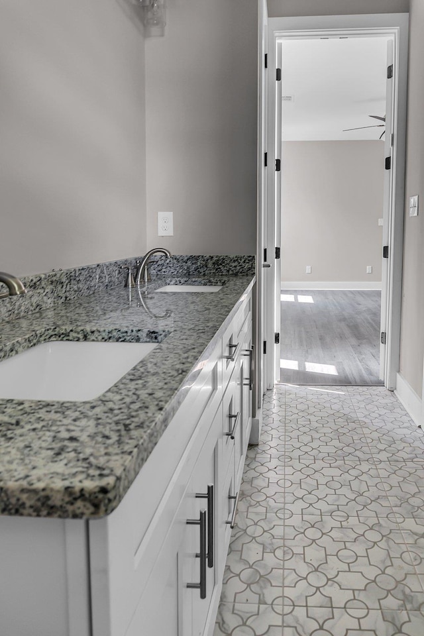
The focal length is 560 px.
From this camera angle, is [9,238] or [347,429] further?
[347,429]

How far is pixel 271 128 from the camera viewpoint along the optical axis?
343cm

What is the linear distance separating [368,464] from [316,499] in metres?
0.44

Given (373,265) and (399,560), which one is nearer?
(399,560)

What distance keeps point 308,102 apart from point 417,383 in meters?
4.88

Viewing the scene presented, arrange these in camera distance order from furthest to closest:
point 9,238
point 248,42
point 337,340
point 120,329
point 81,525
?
point 337,340 → point 248,42 → point 9,238 → point 120,329 → point 81,525

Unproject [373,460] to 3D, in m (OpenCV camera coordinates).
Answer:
(0.74, 0.65, 2.53)

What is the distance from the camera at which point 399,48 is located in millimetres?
3270

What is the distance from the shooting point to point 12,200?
1.42 m

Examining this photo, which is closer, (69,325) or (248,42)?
(69,325)

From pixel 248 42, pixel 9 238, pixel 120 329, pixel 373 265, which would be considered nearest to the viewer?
pixel 120 329

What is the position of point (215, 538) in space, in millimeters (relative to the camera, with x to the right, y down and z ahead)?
(9, 526, 1324)

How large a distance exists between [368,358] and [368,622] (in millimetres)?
3228

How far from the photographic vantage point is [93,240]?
203 cm

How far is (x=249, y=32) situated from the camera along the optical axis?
101 inches

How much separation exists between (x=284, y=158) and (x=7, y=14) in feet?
27.0

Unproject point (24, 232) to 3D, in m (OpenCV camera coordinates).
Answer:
(-0.50, -0.23, 1.49)

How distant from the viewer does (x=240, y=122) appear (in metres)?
2.60

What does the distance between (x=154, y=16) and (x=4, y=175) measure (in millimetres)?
1598

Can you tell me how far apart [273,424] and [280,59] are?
2257mm

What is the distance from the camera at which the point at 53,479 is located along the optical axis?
45 centimetres

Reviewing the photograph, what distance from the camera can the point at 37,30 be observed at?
1.54 metres

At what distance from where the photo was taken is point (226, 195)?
2658 mm
